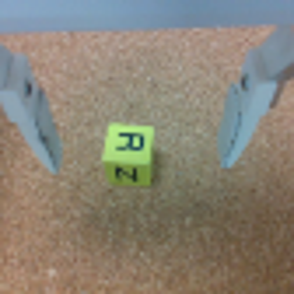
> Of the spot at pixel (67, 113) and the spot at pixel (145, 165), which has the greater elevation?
the spot at pixel (145, 165)
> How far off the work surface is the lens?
25.9cm
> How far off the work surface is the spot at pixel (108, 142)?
3.5cm
